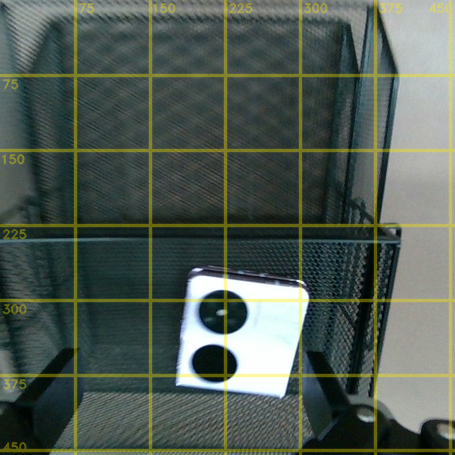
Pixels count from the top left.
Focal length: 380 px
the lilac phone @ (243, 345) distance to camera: 245 mm
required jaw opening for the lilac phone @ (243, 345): 77 mm
